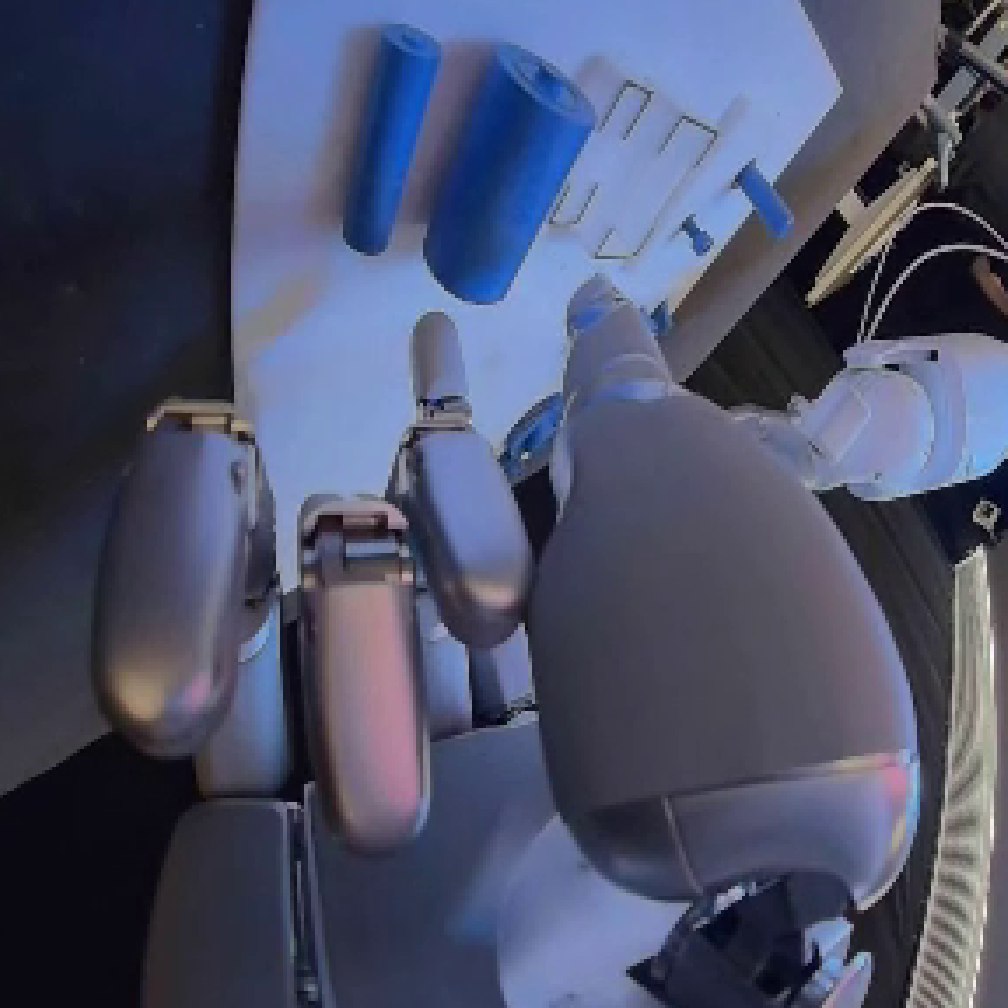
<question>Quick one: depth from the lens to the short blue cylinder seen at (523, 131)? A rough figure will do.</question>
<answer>4 in</answer>
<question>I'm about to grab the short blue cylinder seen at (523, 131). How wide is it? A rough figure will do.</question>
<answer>1 in</answer>
